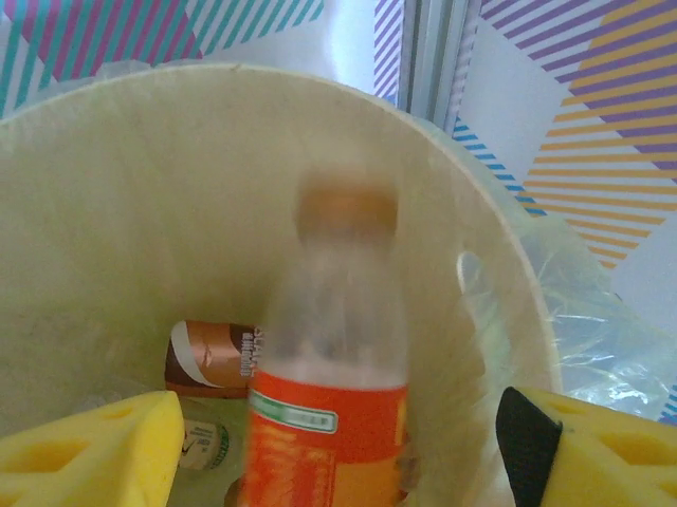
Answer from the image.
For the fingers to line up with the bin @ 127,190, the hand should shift 0.111 m to the left.
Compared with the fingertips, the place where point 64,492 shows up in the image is lower.
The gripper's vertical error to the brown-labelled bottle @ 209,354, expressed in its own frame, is 0.129 m down.
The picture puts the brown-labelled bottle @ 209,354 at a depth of 0.306 m.
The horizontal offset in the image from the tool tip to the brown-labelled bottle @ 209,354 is 0.094 m to the left.
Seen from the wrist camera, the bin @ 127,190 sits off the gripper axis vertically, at 0.006 m up.
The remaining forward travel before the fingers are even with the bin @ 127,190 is 0.143 m.
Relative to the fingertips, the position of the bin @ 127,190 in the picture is higher.
